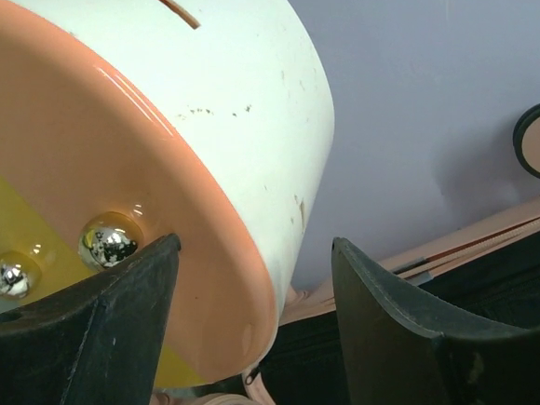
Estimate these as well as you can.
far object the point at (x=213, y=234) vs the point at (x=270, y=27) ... the point at (x=270, y=27)
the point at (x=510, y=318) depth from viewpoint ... 0.29 m
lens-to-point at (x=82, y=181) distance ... 0.15 m
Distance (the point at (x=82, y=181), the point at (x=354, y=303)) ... 0.10 m
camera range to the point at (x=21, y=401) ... 0.06 m
